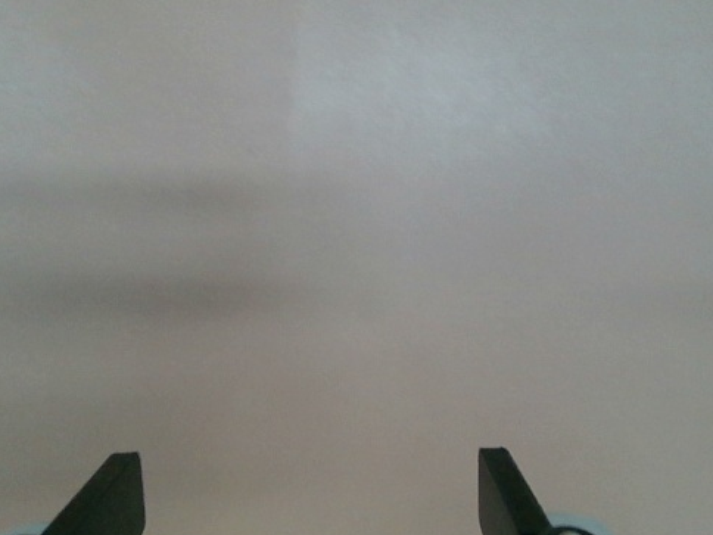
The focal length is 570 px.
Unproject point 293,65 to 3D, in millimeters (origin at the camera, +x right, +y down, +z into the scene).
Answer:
(-57, -182, 508)

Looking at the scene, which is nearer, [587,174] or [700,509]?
[587,174]

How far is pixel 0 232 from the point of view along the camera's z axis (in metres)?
0.524

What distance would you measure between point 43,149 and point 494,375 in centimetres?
48.5

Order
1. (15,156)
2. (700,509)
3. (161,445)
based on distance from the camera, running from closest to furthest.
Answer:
(15,156) → (161,445) → (700,509)

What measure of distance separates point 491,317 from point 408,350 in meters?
0.089

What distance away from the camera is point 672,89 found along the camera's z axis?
1.755ft

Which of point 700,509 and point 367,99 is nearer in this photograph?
point 367,99

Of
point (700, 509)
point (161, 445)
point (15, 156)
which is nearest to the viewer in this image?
point (15, 156)

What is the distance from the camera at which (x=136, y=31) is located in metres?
0.493

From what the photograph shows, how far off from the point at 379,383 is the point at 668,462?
1.091ft

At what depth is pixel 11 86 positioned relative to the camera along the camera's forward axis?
496 millimetres

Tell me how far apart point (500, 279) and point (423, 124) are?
0.170 meters

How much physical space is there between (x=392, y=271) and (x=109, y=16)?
0.344 m

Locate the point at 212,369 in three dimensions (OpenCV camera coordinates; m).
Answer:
(-0.143, 0.101, 0.567)

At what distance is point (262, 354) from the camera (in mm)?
568

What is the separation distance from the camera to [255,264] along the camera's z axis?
0.547m

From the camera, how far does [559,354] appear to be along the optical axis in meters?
0.588

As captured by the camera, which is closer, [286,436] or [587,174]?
[587,174]

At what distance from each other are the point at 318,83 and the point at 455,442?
0.388 metres

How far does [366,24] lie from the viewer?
504mm

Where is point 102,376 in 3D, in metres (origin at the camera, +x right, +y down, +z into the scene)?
(-0.251, 0.108, 0.562)

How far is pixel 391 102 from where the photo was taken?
0.521 meters
